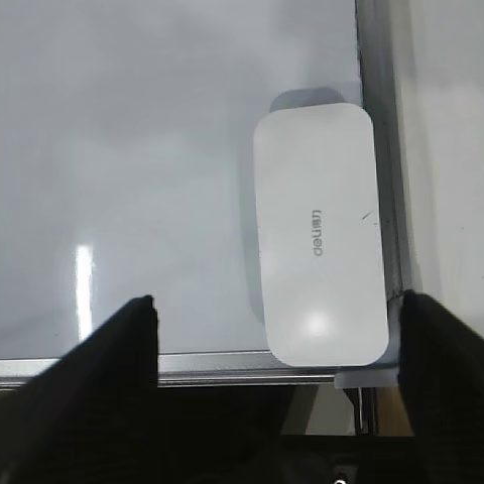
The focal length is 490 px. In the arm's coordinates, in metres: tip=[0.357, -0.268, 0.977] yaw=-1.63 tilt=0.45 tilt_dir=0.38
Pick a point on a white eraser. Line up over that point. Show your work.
White eraser: pixel (321, 251)
Going straight down, the gripper lands at: (321, 267)
Error right in the picture ≈ 0.000 m
Error up in the picture ≈ 0.008 m
Picture right, in the arm's axes = (cos(yaw), sin(yaw)) = (cos(-1.63), sin(-1.63)) = (-0.059, -0.998)
Picture up, in the arm's axes = (-sin(yaw), cos(yaw)) = (0.998, -0.059)
Move = error right * picture right + error up * picture up = 0.000 * (-0.059, -0.998) + 0.008 * (0.998, -0.059) = (0.008, 0.000) m
New position = tip + move = (0.357, -0.268) + (0.008, 0.000) = (0.365, -0.268) m
Length of the move = sqrt(0.008^2 + 0.000^2) = 0.008 m
Lined up before the move (within 0.02 m)? 0.008 < 0.02, so yes
